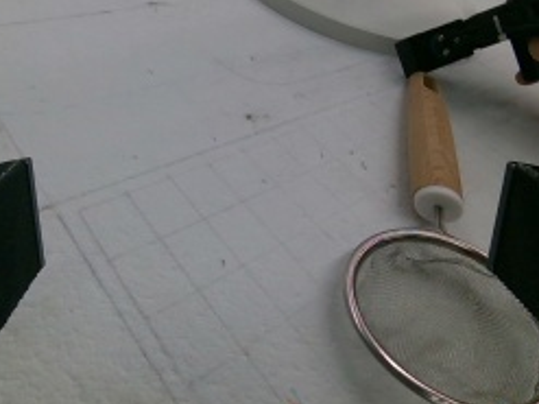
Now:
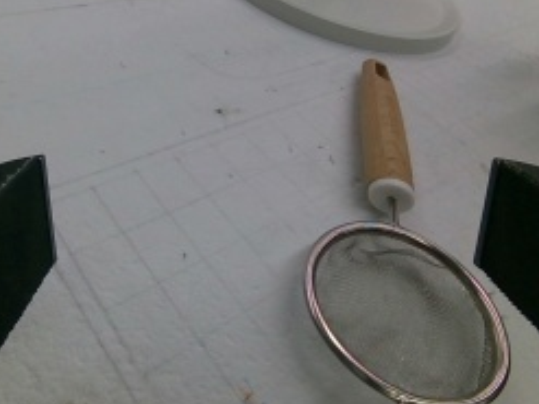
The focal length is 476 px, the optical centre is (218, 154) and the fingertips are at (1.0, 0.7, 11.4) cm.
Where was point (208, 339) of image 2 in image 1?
[252, 348]
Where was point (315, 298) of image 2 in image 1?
[356, 304]
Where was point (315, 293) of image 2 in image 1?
[356, 300]
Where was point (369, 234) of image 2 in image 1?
[413, 242]
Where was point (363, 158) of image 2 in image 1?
[405, 166]
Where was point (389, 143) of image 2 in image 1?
[436, 152]
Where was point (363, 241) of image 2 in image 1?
[408, 249]
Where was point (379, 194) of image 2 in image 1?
[425, 202]
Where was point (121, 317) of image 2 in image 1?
[162, 325]
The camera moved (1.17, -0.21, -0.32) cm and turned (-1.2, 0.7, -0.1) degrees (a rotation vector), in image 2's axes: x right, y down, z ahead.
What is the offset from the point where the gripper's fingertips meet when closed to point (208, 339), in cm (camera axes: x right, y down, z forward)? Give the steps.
Same point in image 1: (252, 348)
Lens distortion: small
Corrected for the turn = (252, 348) rotated by (1.2, -0.7, 0.1) degrees = (246, 336)
Shift in x = 246 - 208 = 38 px
Pixels from centre = 246 - 218 = 28 px
Depth = (focal length * move right - pixels from centre * move ahead) / shift = (476 * 1.17 - 28 * (-0.32)) / 38 = (556.92 - (-8.96)) / 38 = 565.88 / 38 = 14.9 cm
Right of the camera = (x - centre x) * depth / focal length = (208 - 218) * 14.9 / 476 = -0.3 cm
Down from the camera = (y - centre y) * depth / focal length = (339 - 154) * 14.9 / 476 = 5.8 cm
From the fingertips = (right, down, depth) - fingertips = (-0.3, 5.8, 14.9) - (1.0, 0.7, 11.4) = (-1.3, 5.1, 3.5) cm
Between the fingers? no
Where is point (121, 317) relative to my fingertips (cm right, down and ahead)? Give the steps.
Same point in image 1: (162, 325)
Lens distortion: small
Corrected for the turn = (162, 325) rotated by (1.2, -0.7, 0.1) degrees = (156, 314)
Shift in x = 156 - 121 = 35 px
Pixels from centre = 156 - 218 = -62 px
Depth = (focal length * move right - pixels from centre * move ahead) / shift = (476 * 1.17 - (-62) * (-0.32)) / 35 = (556.92 - 19.84) / 35 = 537.08 / 35 = 15.3 cm
Right of the camera = (x - centre x) * depth / focal length = (121 - 218) * 15.3 / 476 = -3.1 cm
Down from the camera = (y - centre y) * depth / focal length = (317 - 154) * 15.3 / 476 = 5.2 cm
From the fingertips = (right, down, depth) - fingertips = (-3.1, 5.2, 15.3) - (1.0, 0.7, 11.4) = (-4.1, 4.5, 3.9) cm
Between the fingers? no
